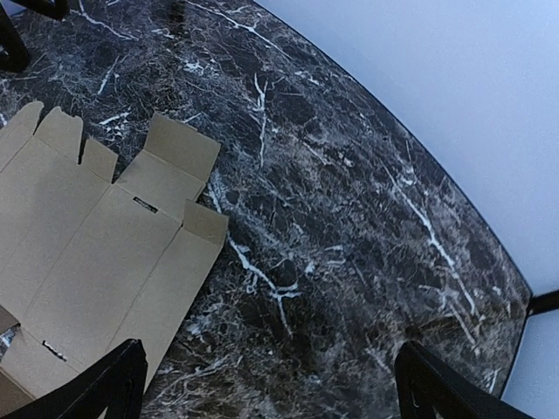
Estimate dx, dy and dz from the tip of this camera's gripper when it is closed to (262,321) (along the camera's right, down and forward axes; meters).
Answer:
(-0.009, 0.058, 0.187)

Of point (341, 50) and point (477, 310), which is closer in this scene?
point (477, 310)

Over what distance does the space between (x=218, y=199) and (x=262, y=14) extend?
42.7cm

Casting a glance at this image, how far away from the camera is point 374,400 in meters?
0.27

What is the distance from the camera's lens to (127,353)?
81mm

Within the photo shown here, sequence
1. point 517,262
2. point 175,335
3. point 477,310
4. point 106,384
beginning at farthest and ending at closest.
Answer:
point 517,262 > point 477,310 > point 175,335 > point 106,384

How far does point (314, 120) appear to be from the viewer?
16.32 inches

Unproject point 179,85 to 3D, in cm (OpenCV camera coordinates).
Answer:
(-12.6, -17.2, 37.4)

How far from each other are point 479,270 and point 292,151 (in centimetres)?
35.7

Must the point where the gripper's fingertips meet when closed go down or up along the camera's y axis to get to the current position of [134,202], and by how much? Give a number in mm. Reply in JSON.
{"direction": "up", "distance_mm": 60}

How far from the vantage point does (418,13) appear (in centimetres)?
36.5

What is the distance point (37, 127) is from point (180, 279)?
26.7 centimetres

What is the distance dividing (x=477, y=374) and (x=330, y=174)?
0.37 metres

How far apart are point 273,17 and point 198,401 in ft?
2.10

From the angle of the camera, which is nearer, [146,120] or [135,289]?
[135,289]

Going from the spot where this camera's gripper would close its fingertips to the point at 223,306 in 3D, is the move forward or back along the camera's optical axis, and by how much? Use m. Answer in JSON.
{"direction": "forward", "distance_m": 0.183}

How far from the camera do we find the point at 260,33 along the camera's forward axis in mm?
478

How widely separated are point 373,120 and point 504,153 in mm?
239

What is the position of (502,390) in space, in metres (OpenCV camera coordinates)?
(0.376, 0.293, 0.322)

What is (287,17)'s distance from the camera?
1.743 ft

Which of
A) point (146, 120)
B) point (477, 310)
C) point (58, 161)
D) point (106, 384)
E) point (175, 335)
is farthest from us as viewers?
point (477, 310)

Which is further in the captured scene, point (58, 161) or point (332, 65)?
point (332, 65)

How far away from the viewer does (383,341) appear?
12.07 inches

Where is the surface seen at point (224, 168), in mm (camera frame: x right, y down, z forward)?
(-53, -48, 340)

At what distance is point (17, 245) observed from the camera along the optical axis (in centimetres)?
23.0

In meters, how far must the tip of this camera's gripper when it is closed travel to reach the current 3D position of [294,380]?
0.21

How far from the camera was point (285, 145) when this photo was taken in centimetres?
37.9
